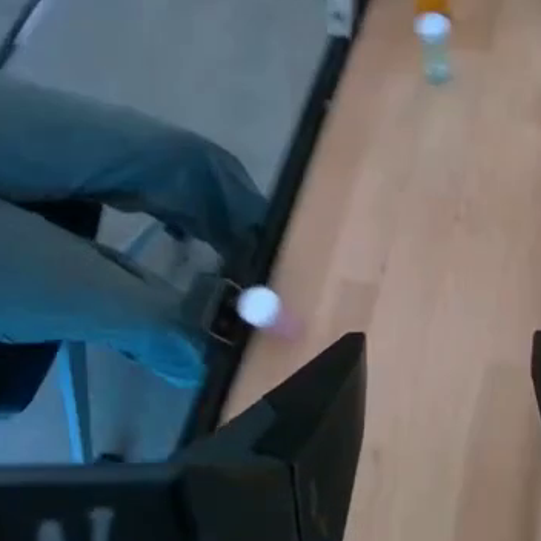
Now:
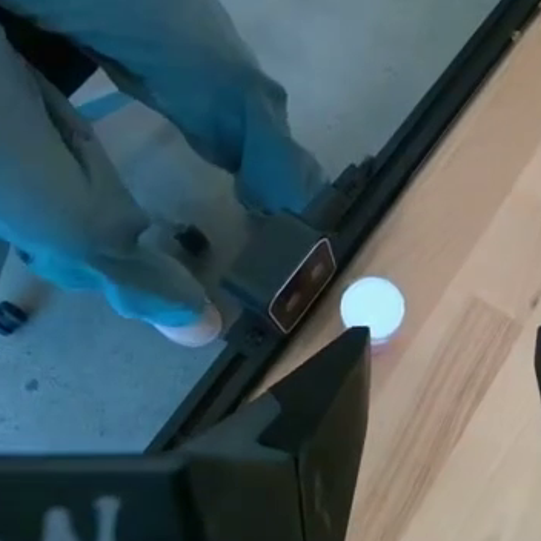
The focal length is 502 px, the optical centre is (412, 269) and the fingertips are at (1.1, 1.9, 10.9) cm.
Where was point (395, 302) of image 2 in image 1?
[273, 298]
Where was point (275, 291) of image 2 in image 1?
[209, 317]
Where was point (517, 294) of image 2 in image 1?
[370, 268]
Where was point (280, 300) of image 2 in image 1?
[215, 323]
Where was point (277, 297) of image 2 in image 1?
[213, 321]
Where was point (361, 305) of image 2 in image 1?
[255, 307]
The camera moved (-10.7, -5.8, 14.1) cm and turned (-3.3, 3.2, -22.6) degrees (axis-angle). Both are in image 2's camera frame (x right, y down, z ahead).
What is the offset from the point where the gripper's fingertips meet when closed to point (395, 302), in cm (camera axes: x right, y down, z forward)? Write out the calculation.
Match in image 1: (273, 298)
Lens distortion: small
Without the rotation = (273, 298) rotated by (3.3, -3.2, 22.6) degrees = (248, 208)
Disparity in x = 248 - 395 = -147 px
Pixels from centre = 248 - 412 = -164 px
Depth = (focal length * move right - pixels from centre * move ahead) / disparity = (502 * (-10.7) - (-164) * 14.1) / (-147) = (-5371.4 - (-2312.4)) / (-147) = -3059 / (-147) = 20.8 cm
Right of the camera = (x - centre x) * depth / focal length = (395 - 412) * 20.8 / 502 = -0.7 cm
Down from the camera = (y - centre y) * depth / focal length = (302 - 269) * 20.8 / 502 = 1.4 cm
From the fingertips = (right, down, depth) - fingertips = (-0.7, 1.4, 20.8) - (1.1, 1.9, 10.9) = (-1.8, -0.5, 9.9) cm
Between the fingers? no
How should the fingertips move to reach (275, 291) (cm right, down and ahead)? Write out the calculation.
Match in image 1: (209, 317)
Lens distortion: small
Without the rotation = (209, 317) rotated by (3.3, -3.2, 22.6) degrees = (179, 200)
Disparity in x = 179 - 275 = -96 px
Pixels from centre = 179 - 412 = -233 px
Depth = (focal length * move right - pixels from centre * move ahead) / disparity = (502 * (-10.7) - (-233) * 14.1) / (-96) = (-5371.4 - (-3285.3)) / (-96) = -2086.1 / (-96) = 21.7 cm
Right of the camera = (x - centre x) * depth / focal length = (275 - 412) * 21.7 / 502 = -5.9 cm
Down from the camera = (y - centre y) * depth / focal length = (291 - 269) * 21.7 / 502 = 1.0 cm
From the fingertips = (right, down, depth) - fingertips = (-5.9, 1.0, 21.7) - (1.1, 1.9, 10.9) = (-7.0, -0.9, 10.8) cm
Between the fingers? no
